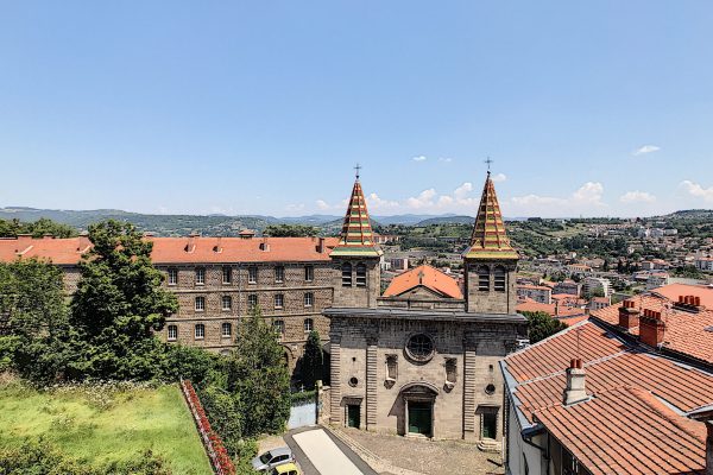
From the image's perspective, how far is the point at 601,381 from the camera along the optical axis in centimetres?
1249

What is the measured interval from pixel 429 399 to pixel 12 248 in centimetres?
4416

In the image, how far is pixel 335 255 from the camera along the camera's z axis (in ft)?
100

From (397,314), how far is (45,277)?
2563cm

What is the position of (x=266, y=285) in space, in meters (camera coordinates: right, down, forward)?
(-9.68, 5.19, 44.88)

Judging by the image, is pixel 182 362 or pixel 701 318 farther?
pixel 182 362

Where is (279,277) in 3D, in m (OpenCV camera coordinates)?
(-8.35, 4.34, 45.31)

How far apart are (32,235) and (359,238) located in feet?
158

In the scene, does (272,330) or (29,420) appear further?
(272,330)

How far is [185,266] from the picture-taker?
43.1 m

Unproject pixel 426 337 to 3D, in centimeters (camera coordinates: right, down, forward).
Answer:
(494, 714, 2956)

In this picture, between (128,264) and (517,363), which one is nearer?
(517,363)

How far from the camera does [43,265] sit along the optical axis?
32125mm

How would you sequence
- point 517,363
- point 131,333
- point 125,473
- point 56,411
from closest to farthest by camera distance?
point 125,473 → point 517,363 → point 56,411 → point 131,333

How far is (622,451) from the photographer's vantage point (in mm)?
8398

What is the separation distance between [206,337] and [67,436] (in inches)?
1018

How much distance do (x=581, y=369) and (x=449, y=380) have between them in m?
18.8

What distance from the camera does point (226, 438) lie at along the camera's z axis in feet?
71.9

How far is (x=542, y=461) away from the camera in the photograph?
11852 millimetres

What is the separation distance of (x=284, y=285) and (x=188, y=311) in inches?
399

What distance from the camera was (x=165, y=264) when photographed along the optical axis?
4250 cm

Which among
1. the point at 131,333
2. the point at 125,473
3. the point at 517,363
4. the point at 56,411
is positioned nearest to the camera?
the point at 125,473

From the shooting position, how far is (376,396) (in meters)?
29.9
